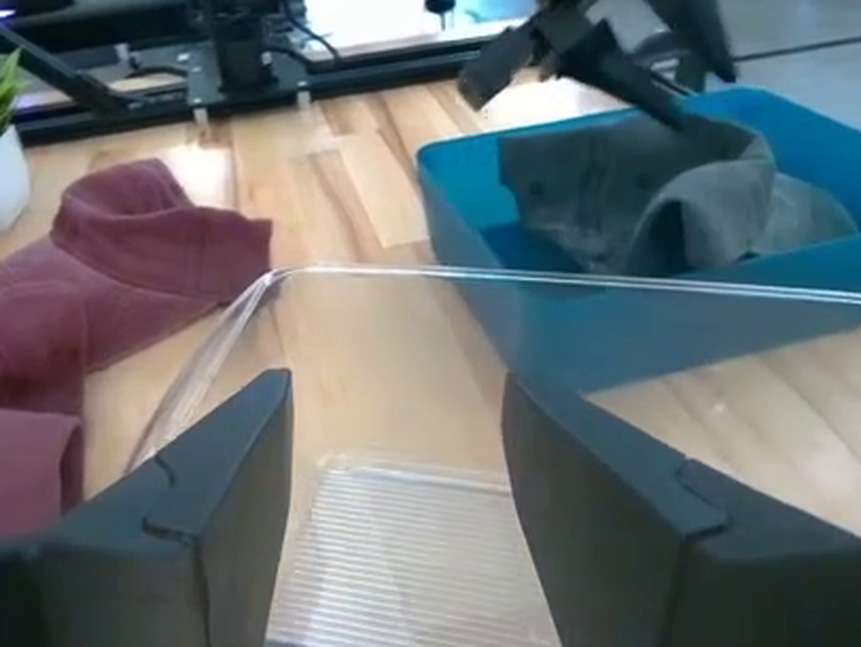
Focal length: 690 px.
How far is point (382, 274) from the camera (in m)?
0.450
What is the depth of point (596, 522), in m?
0.076
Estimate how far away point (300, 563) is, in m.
0.287
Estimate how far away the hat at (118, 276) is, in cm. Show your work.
Physical size ≈ 10.6 cm
Opposite edges: (59, 209), (167, 332)
Size in pixels = sqrt((167 - 59)^2 + (332 - 209)^2) = 164 px
Depth = focal length * physical size / size in pixels = 690 * 10.6 / 164 = 44.6 cm
